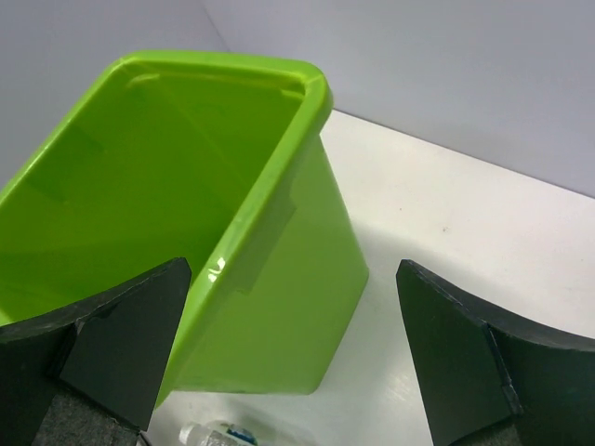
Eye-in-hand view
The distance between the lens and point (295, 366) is 42.5 centimetres.
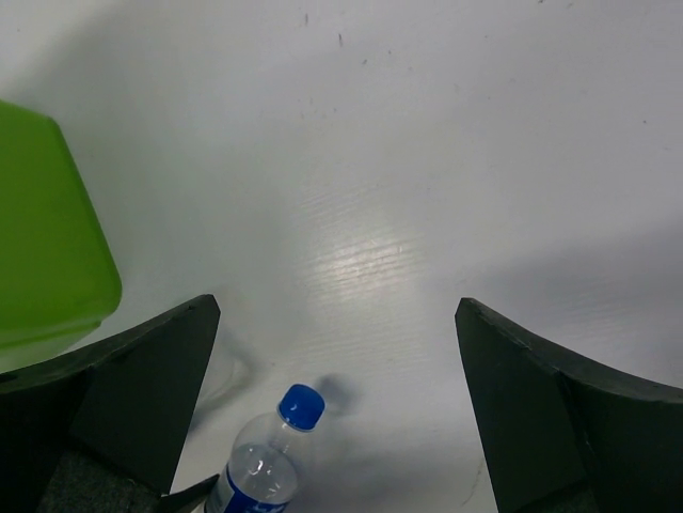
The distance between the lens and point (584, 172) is 27.1 centimetres.
